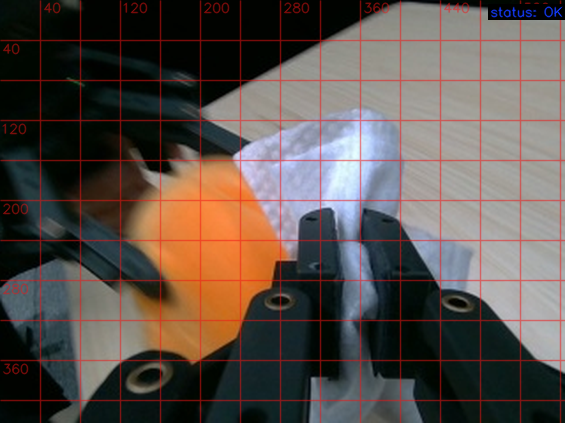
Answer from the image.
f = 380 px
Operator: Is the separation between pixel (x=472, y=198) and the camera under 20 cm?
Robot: no
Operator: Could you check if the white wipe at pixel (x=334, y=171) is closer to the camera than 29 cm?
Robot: yes
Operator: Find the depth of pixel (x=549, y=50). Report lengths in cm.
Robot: 37.5
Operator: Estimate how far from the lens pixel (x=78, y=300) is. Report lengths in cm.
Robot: 33.4
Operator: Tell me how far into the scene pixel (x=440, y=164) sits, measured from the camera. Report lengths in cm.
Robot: 30.6
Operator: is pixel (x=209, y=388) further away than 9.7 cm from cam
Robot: no
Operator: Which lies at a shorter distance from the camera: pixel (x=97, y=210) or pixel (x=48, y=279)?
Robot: pixel (x=97, y=210)
